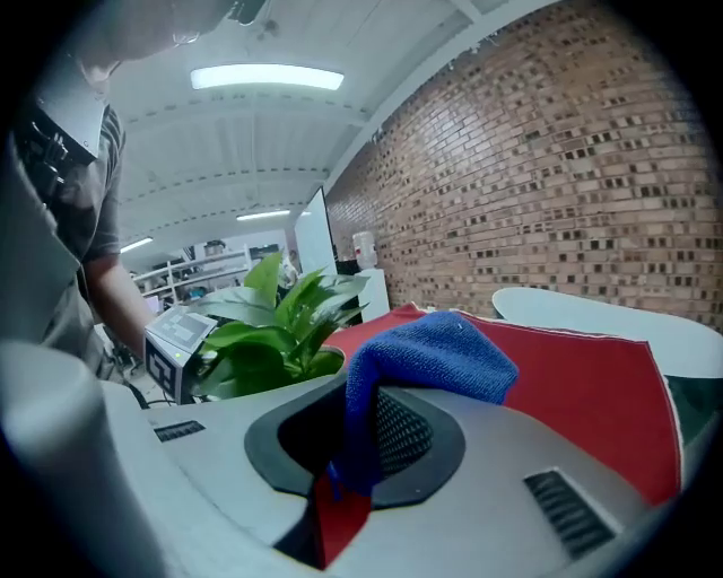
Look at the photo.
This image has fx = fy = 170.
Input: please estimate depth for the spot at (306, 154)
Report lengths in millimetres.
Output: Approximately 2881mm.
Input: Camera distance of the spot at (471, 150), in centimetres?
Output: It's roughly 105.5cm from the lens.
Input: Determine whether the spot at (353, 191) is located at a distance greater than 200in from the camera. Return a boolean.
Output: false
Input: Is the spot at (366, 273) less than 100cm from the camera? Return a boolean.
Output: false
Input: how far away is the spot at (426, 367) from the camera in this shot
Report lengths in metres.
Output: About 0.085m.
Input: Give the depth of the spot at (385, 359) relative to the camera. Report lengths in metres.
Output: The depth is 0.089m.
